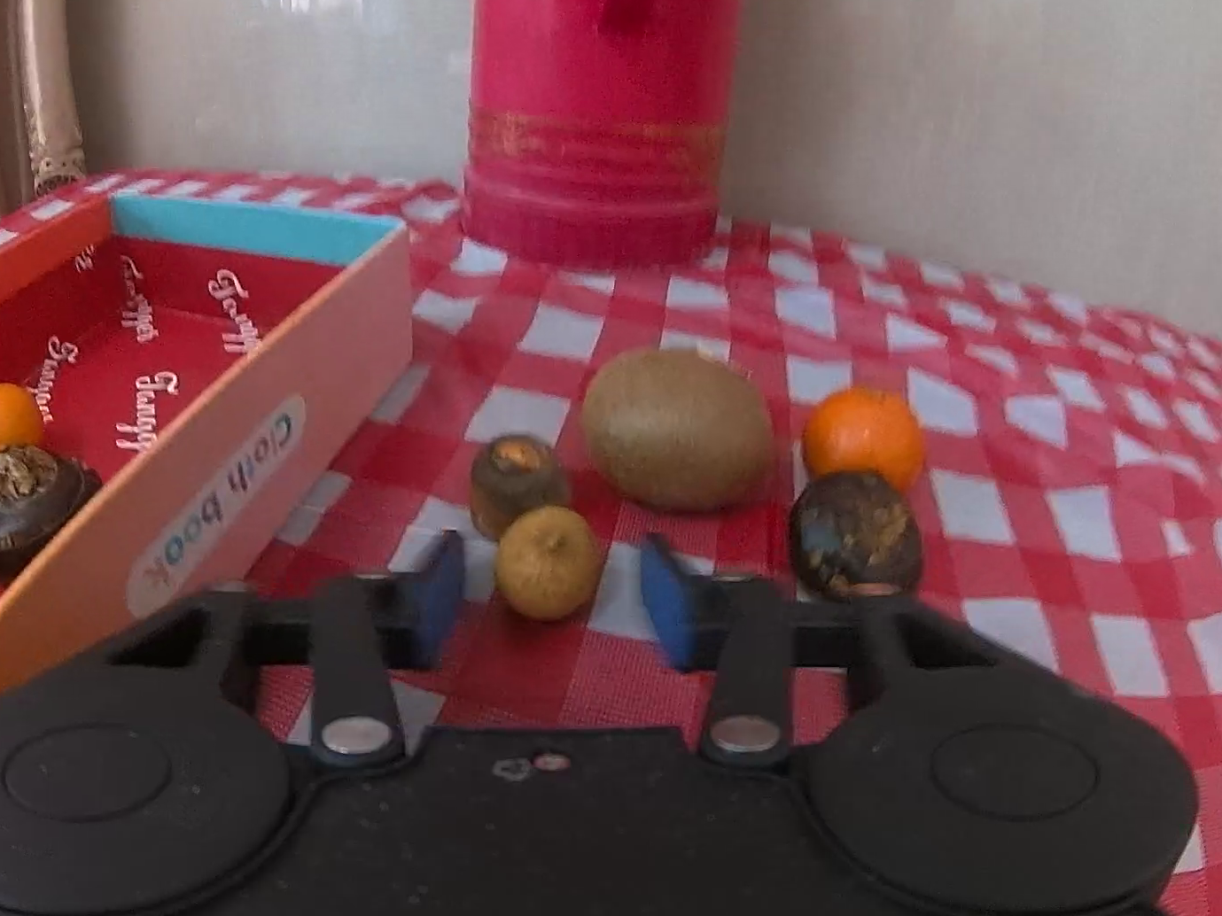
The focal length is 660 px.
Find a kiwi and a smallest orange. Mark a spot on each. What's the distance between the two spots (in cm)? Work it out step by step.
Kiwi: pixel (675, 426), depth ~ 17.9 cm
Smallest orange: pixel (5, 418), depth ~ 16.2 cm
Difference in the image plane ~ 21.5 cm
Depth difference = 17.9 - 16.2 = 1.7 cm
Distance = sqrt(difference in the image plane**2 + depth difference**2) = sqrt(21.5**2 + 1.7**2) = 21.6 cm
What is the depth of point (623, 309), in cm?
29.8
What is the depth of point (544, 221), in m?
0.320
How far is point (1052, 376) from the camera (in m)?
0.278
